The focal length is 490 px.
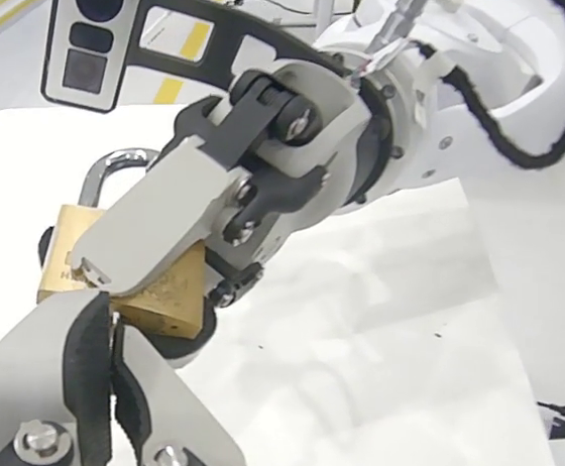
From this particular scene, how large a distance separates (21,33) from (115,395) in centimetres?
370.7

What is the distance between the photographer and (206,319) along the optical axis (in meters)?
0.141

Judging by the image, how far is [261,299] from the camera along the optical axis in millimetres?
396

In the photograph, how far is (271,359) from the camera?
1.140 feet

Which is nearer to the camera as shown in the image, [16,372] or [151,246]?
[16,372]

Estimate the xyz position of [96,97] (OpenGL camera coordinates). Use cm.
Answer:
(-7.9, 6.1, -21.2)

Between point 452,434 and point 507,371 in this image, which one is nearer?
point 452,434

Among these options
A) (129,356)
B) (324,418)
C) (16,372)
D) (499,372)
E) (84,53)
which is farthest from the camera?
(499,372)

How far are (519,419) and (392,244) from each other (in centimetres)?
17.7

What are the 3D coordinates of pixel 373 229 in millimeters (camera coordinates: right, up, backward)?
(78, 1, -481)

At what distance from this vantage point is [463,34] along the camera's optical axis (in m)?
0.276

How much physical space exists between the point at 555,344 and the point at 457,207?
950 millimetres

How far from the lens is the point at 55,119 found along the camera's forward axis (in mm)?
644

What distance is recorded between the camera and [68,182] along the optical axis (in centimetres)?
52.1

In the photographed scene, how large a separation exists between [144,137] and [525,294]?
1154 mm

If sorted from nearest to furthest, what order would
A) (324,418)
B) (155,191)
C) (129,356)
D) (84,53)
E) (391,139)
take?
(129,356), (155,191), (84,53), (391,139), (324,418)

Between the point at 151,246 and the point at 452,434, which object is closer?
the point at 151,246

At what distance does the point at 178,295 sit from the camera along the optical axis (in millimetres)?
128

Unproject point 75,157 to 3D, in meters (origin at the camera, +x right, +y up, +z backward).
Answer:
(-0.241, 0.096, -0.564)

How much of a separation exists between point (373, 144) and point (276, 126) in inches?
3.46

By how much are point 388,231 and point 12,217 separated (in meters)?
0.365

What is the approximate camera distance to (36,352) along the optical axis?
8.9cm

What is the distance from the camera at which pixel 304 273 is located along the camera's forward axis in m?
0.425
